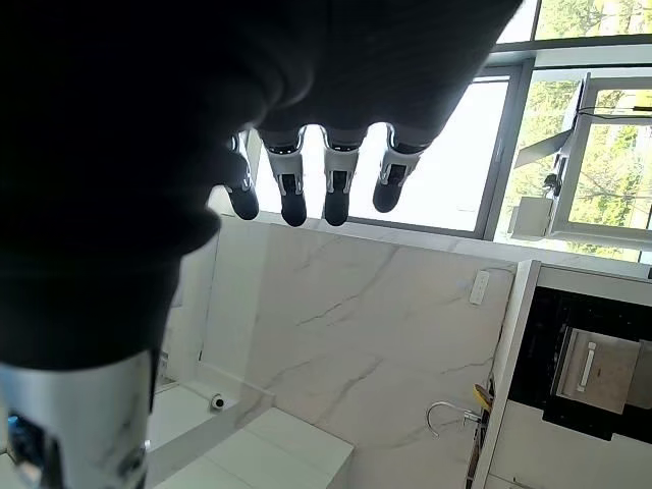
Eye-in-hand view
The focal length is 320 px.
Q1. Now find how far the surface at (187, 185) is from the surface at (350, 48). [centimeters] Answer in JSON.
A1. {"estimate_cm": 4.1}

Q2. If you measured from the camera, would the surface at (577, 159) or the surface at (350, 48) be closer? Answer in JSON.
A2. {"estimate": "surface at (350, 48)"}

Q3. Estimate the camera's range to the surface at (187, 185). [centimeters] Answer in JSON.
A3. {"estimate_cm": 5.9}

